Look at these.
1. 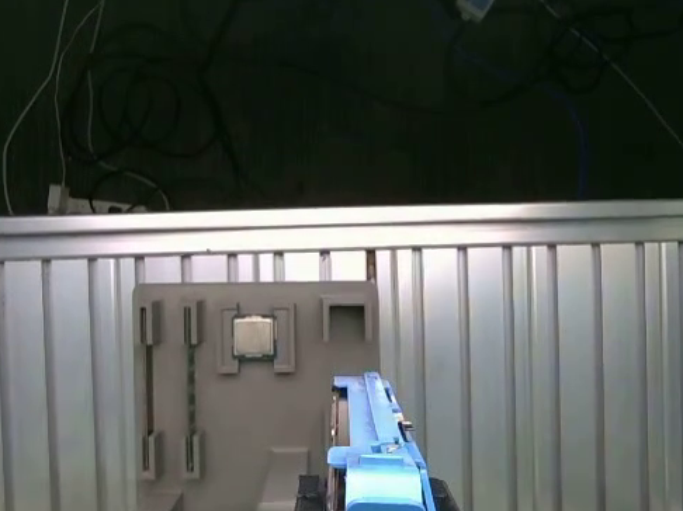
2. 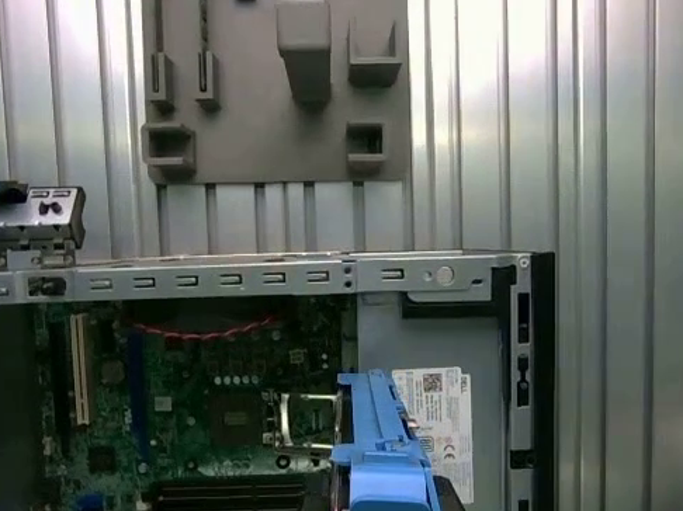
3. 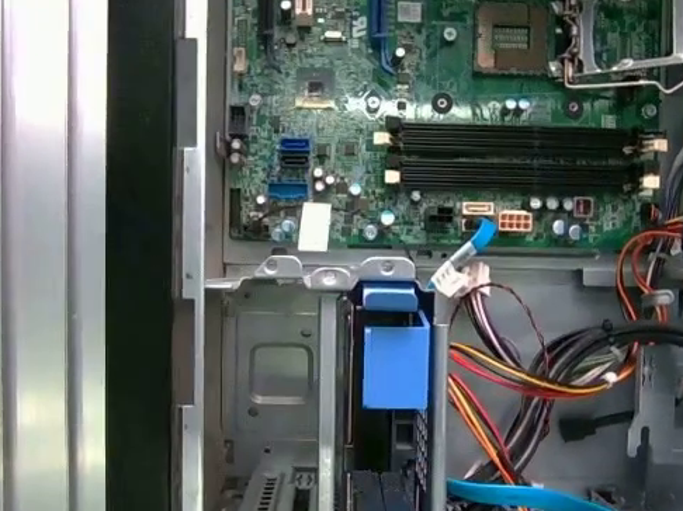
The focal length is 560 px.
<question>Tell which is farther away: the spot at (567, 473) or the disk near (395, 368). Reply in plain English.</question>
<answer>The spot at (567, 473) is deeper.</answer>
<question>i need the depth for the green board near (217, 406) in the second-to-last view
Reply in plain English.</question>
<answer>It's about 0.437 meters away.</answer>
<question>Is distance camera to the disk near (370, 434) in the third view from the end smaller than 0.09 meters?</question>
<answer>No</answer>
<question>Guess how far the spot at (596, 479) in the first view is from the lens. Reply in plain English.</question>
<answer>It's 0.483 meters away.</answer>
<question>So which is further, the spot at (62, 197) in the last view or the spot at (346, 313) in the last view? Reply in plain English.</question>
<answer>The spot at (62, 197) in the last view is more distant.</answer>
